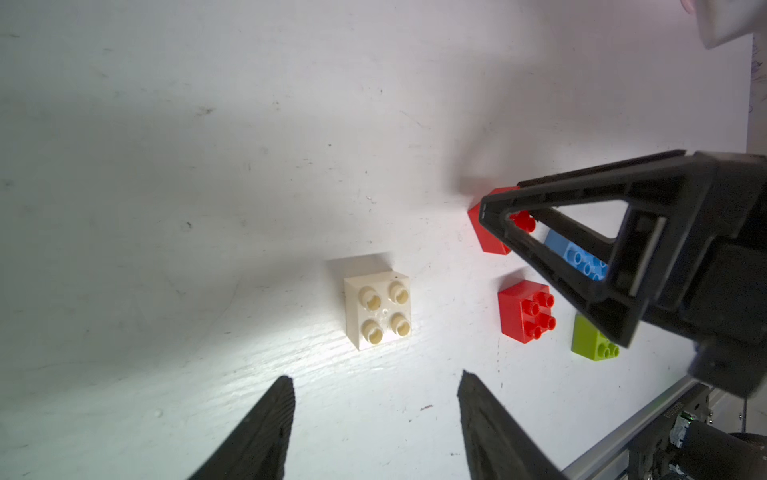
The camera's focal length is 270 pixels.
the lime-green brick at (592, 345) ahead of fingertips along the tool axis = 104mm
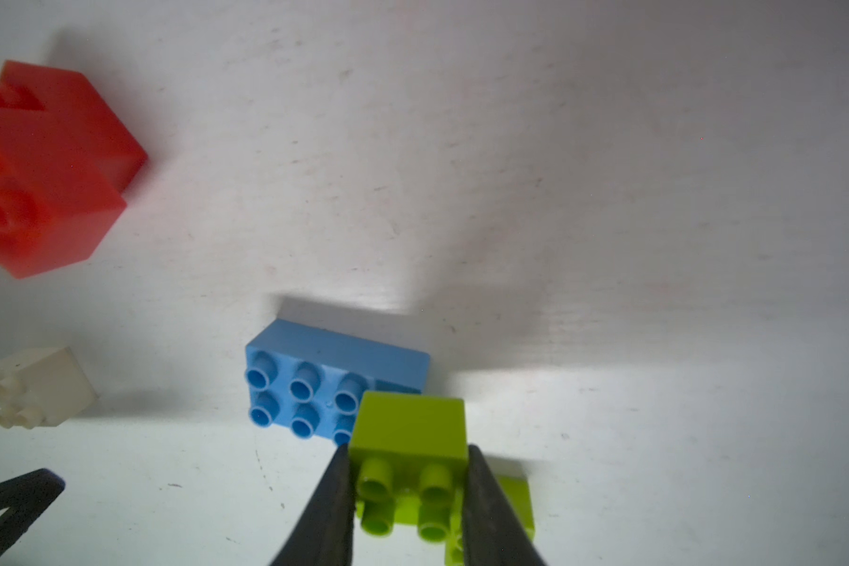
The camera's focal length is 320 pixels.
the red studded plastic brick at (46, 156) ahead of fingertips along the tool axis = 27mm
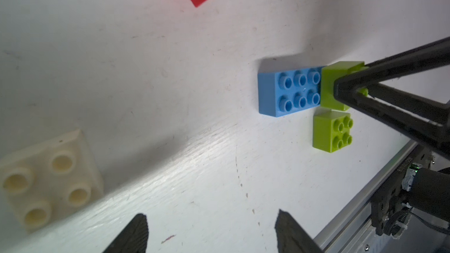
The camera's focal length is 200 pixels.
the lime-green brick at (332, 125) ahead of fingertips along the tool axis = 99mm
